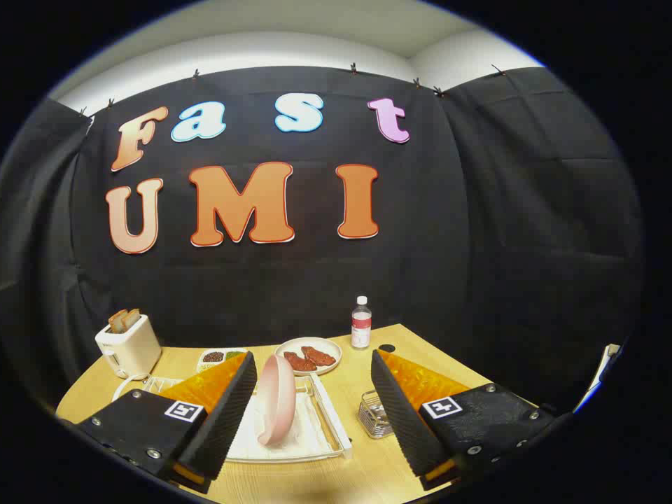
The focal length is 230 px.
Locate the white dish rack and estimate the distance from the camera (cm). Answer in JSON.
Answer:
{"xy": [316, 430], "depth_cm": 28.2}

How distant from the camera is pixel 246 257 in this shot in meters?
0.682

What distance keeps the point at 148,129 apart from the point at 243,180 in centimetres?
52.0

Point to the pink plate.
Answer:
(276, 399)

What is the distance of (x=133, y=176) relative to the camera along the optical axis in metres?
0.535

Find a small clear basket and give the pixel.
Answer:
(372,414)

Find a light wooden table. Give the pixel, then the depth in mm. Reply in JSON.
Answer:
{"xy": [346, 392], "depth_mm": 419}

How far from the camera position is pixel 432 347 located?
1.995 ft

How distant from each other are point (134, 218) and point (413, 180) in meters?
1.052

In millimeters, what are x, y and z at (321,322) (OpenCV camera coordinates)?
(-46, 279, 759)

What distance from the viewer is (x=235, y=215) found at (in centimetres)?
66.5

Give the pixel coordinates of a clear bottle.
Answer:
(361, 323)

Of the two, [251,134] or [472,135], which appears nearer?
[251,134]

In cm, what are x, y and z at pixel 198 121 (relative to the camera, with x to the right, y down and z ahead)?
(-47.6, -56.0, 59.0)

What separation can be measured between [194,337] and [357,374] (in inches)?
22.11

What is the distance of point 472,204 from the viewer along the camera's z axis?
86.1 cm

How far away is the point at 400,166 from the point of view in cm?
82.6

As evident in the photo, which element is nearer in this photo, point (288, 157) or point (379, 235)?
point (288, 157)

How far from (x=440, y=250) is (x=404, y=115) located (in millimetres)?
698

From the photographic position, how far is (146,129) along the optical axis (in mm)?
523

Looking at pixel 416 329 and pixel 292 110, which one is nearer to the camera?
pixel 292 110

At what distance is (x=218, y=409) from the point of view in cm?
6.2

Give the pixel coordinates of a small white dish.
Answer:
(219,358)
